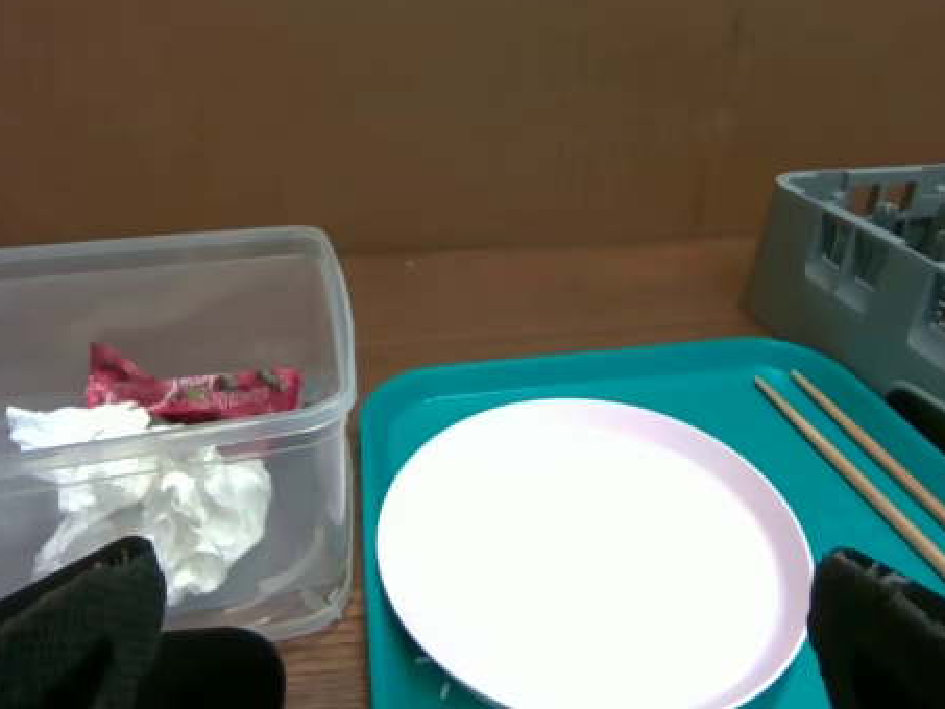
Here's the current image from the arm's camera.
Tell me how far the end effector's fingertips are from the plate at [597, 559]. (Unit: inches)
From the fingertips, the distance to the plate at [597, 559] comes to 8.8 inches.

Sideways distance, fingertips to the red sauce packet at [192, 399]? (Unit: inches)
The sideways correction needed to align the end effector with the red sauce packet at [192, 399] is 5.9 inches to the left.

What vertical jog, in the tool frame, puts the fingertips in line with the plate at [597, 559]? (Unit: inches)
The up/down move of the end effector in its own frame that lines it up with the plate at [597, 559] is 5.9 inches down.

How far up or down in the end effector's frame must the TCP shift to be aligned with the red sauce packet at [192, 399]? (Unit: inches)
For the arm to point straight at the red sauce packet at [192, 399], its up/down shift in the gripper's own frame is 4.2 inches down.

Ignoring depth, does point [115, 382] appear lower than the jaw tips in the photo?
No.

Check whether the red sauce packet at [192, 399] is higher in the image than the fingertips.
Yes.

